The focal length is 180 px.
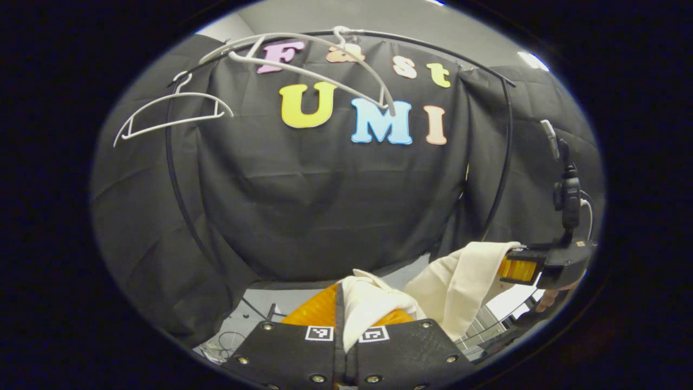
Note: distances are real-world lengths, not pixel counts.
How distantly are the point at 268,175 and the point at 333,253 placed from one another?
637mm

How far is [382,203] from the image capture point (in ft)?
3.103

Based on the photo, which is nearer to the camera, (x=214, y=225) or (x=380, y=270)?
(x=214, y=225)

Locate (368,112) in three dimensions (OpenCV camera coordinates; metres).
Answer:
(0.116, -0.499, 0.785)

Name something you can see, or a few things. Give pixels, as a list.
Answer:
- cream garment (458,278)
- floor (222,341)
- curved black rail (508,153)

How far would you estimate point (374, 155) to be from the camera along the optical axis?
32.81 inches

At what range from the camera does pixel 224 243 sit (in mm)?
834

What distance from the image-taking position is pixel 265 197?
81.4 cm

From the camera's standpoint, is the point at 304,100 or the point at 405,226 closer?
the point at 304,100

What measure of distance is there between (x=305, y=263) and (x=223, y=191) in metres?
0.693

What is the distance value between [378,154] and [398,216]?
0.451 meters

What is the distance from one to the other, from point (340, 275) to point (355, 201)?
2.139 ft

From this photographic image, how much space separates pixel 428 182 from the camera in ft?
3.194

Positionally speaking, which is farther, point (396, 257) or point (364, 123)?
point (396, 257)

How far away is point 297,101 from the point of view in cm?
73.6

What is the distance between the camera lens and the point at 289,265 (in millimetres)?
999

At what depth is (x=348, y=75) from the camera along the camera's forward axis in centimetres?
73.9

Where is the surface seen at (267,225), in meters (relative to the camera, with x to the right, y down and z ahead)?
(-0.430, 0.171, 0.867)
